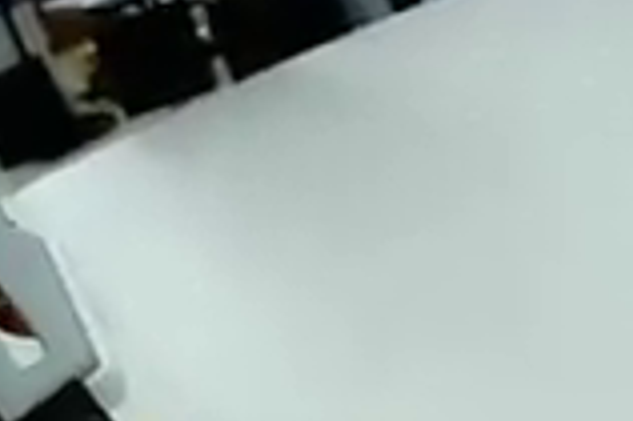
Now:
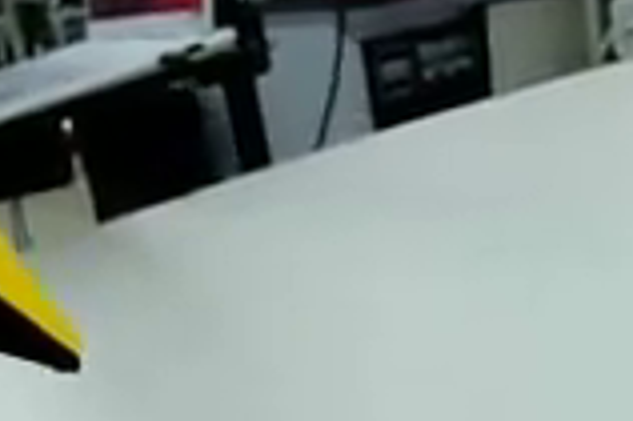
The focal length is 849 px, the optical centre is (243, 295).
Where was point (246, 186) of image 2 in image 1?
[398, 26]
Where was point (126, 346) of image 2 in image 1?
[314, 161]
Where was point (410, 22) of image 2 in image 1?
out of view
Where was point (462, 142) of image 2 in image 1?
out of view
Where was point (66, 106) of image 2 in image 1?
out of view
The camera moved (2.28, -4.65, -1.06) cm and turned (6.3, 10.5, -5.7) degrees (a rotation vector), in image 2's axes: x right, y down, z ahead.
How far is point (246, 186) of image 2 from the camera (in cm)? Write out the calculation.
In image 1: (398, 26)
Lens distortion: too large to triangulate
Estimated depth ~ 66.7 cm
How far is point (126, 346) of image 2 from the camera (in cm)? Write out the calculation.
In image 1: (314, 161)
Lens distortion: small
With the camera's turn undone = (314, 161) rotated by (-6.3, -10.5, 5.7) degrees = (166, 255)
Shift in y = 255 - 346 = -91 px
Pixels from centre = 255 - 295 = -40 px
Depth = (focal length * move down - pixels from centre * move ahead) / shift = (849 * (-4.65) - (-40) * (-1.06)) / (-91) = (-3947.85 - 42.4) / (-91) = -3990.25 / (-91) = 43.8 cm
